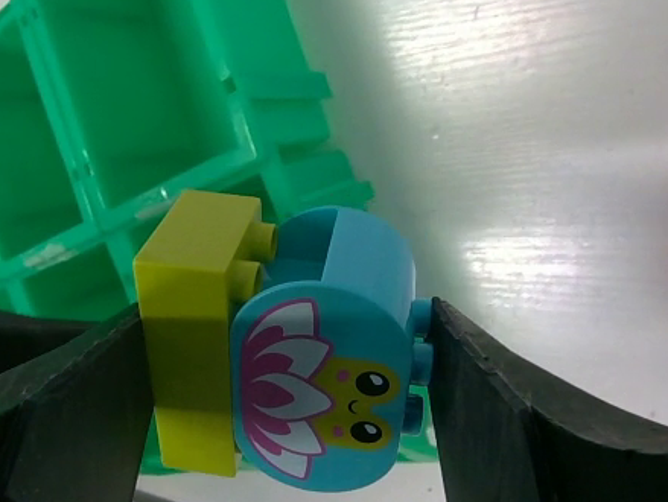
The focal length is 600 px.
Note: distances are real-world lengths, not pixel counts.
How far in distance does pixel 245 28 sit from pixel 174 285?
0.186m

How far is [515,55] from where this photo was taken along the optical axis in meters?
0.272

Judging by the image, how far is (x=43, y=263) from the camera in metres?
0.358

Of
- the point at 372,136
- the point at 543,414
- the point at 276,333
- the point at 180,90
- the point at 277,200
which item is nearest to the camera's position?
the point at 543,414

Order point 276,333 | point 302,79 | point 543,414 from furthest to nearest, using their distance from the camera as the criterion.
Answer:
point 302,79 > point 276,333 > point 543,414

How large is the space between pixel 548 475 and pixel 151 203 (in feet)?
0.841

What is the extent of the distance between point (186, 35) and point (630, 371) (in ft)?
0.999

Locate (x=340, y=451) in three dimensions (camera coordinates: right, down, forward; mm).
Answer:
(1, 45, 136)

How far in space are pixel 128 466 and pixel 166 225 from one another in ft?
0.167

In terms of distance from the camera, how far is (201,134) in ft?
1.209

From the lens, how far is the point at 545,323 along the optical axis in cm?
29.8

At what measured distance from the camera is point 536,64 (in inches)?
10.57

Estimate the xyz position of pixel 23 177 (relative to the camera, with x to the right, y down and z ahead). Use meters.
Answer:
(-0.217, -0.051, 0.406)

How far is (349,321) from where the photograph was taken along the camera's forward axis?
4.73 inches

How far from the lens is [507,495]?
0.084m

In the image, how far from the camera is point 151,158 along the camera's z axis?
343 millimetres

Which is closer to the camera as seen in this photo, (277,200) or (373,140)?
(277,200)

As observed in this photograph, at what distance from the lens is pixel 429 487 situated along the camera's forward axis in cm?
36.0

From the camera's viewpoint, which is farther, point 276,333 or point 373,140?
point 373,140

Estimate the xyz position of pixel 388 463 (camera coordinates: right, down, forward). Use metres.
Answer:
(0.012, 0.048, 0.136)

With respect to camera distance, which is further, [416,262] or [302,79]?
[416,262]

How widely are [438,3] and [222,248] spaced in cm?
20.8

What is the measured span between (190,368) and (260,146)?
0.144 meters
